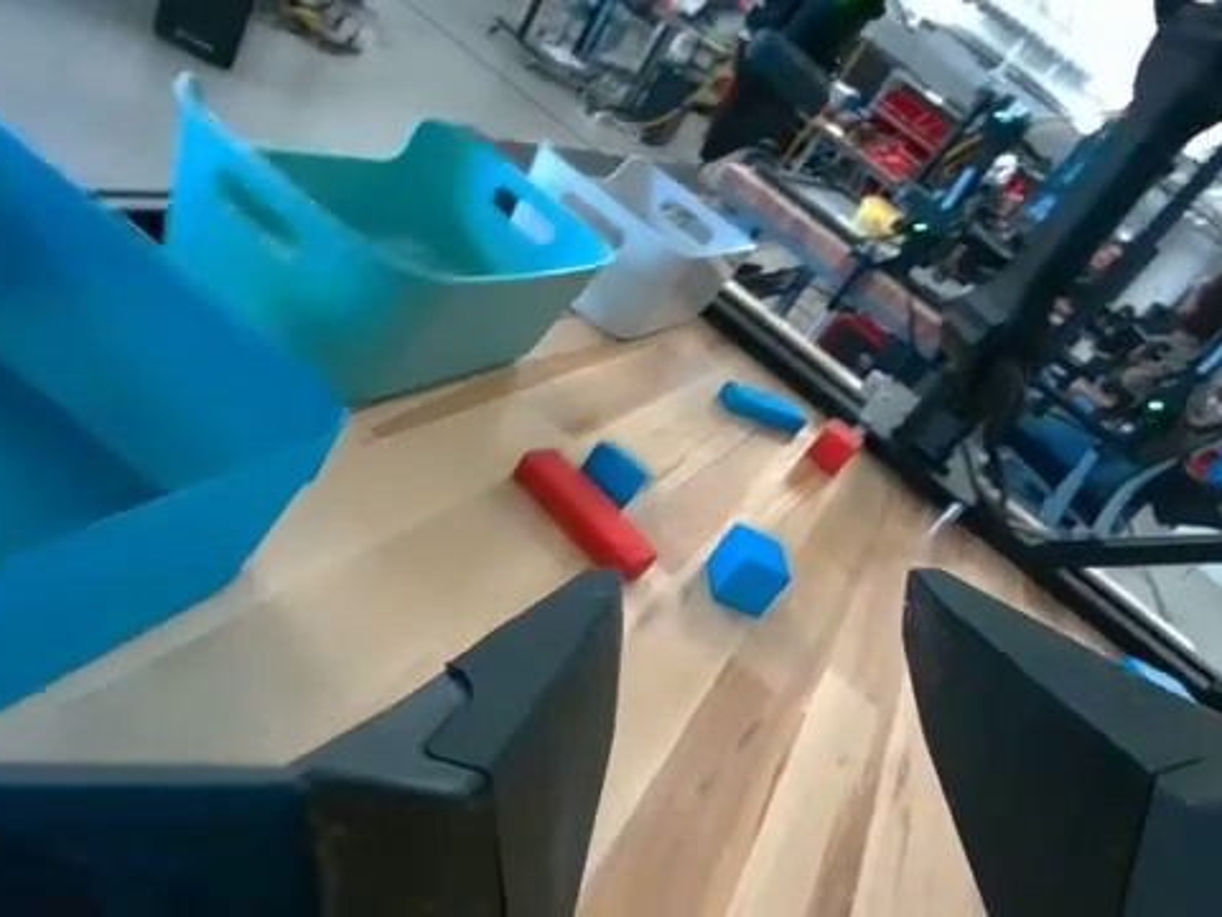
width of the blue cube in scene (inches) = 1.7
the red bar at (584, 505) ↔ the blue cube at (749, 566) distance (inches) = 3.4
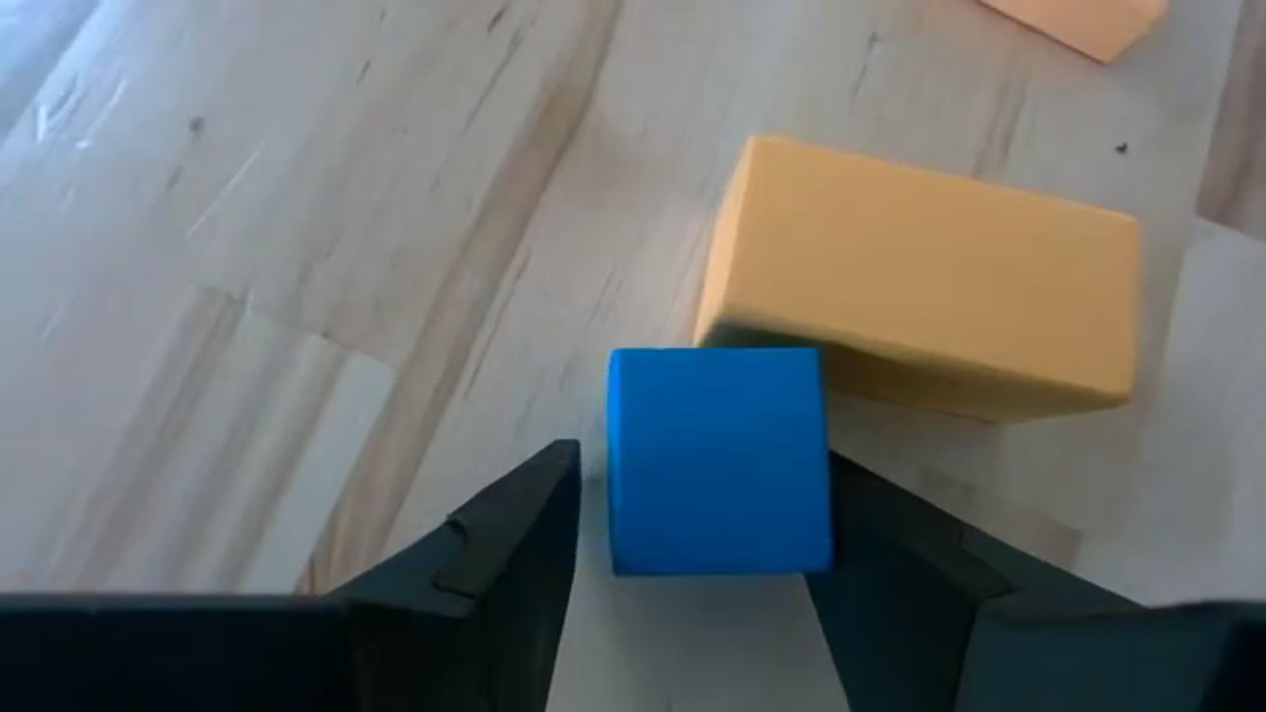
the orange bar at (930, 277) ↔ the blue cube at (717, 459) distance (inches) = 1.6
